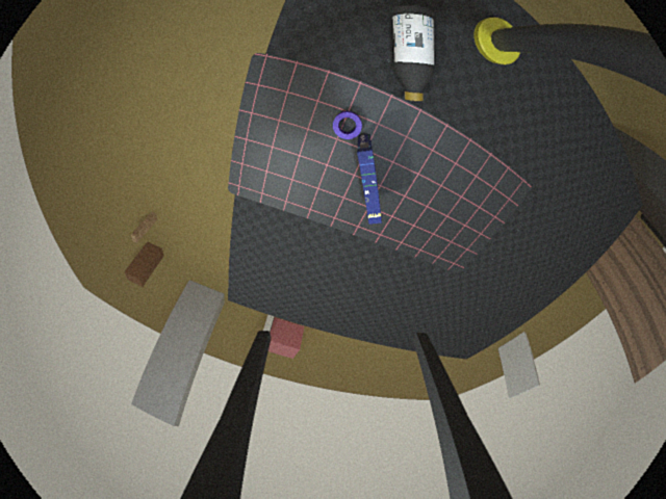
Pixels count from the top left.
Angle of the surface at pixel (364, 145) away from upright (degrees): 0°
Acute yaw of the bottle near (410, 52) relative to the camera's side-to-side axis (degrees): 86°
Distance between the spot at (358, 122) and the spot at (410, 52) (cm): 15 cm
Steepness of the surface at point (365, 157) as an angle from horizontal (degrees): 1°
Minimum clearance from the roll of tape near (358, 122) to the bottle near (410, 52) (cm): 9 cm
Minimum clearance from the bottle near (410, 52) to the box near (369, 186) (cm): 9 cm
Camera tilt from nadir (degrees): 43°
